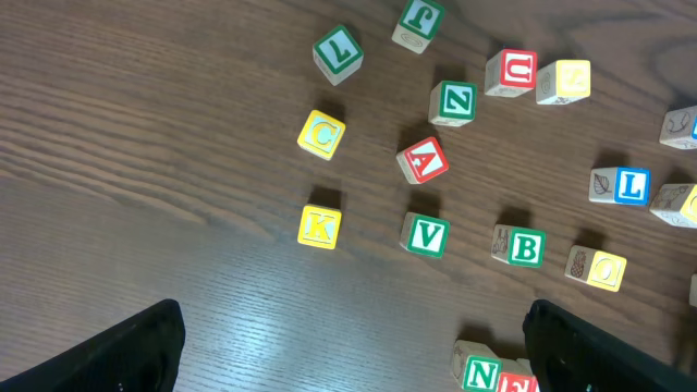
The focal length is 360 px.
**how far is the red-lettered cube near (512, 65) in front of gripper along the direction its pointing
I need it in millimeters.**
233 millimeters

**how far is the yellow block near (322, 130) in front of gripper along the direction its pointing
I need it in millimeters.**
200 millimeters

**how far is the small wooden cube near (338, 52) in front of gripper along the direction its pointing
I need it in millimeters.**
226 millimeters

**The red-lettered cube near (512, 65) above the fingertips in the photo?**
yes

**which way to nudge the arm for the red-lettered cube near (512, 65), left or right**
right

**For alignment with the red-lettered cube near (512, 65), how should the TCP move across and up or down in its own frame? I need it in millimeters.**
131 millimeters right / 42 millimeters up

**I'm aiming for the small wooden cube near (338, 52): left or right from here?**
left

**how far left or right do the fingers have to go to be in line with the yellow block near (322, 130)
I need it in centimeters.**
2.2 centimeters left

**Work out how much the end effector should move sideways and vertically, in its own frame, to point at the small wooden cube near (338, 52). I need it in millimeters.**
10 millimeters left / 51 millimeters up

